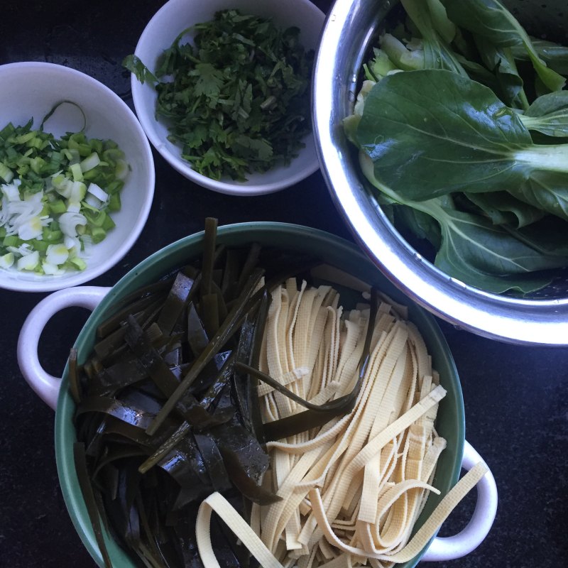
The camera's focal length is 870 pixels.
Do you know how wide the vegetable leaf at x=440, y=135 is in centimetres? Reply in plain English. Answer: I'd estimate 6.8 cm.
